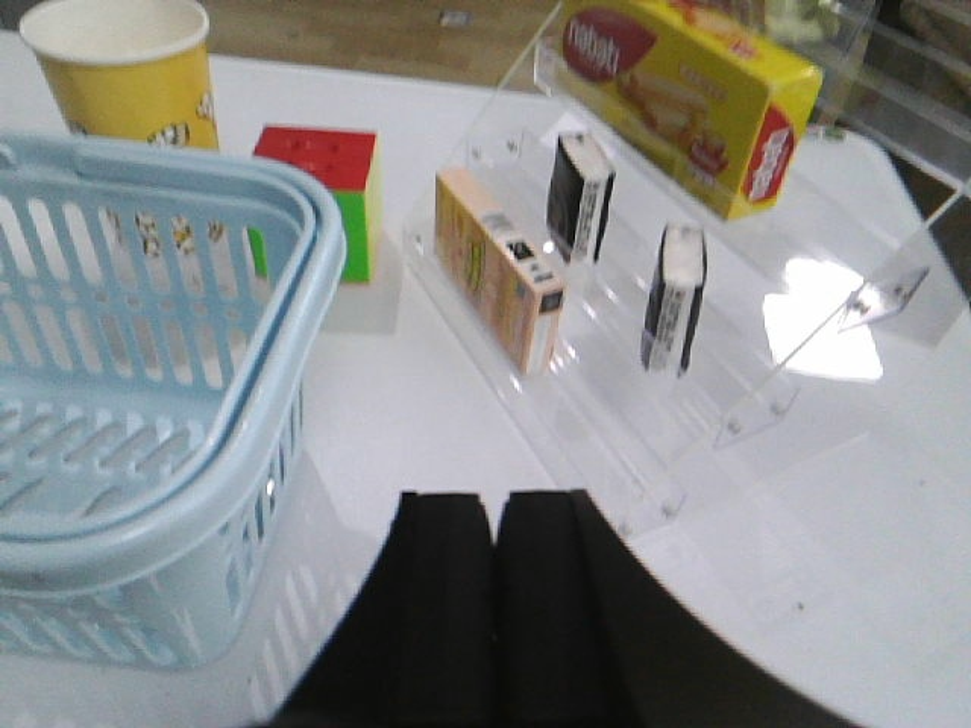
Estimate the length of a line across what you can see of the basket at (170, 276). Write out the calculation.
Physical span: about 25.1 cm
Edges: (172, 150), (172, 668)
Apparent span = 668 - 150 = 518 px
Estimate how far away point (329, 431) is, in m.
0.494
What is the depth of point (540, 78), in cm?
55.8
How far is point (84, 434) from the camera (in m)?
0.466
